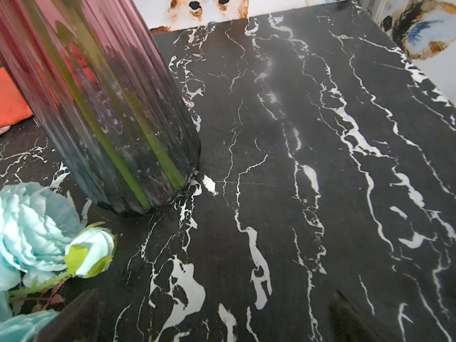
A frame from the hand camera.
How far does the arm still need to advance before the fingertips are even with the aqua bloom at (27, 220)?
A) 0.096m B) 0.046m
B
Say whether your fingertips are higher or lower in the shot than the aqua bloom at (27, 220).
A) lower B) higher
A
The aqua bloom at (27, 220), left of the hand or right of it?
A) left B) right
A
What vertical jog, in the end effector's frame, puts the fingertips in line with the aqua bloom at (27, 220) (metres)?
0.002m up
